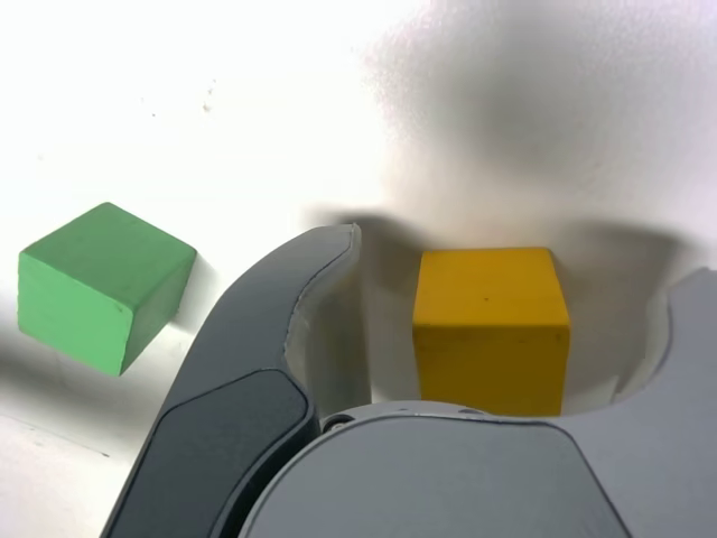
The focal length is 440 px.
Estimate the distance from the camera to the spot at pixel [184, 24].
127 mm
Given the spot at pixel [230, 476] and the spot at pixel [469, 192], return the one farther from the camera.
The spot at pixel [469, 192]
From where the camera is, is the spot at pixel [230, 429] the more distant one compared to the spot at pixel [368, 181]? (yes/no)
No
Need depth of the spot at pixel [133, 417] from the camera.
246 mm
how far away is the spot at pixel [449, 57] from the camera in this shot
117 mm
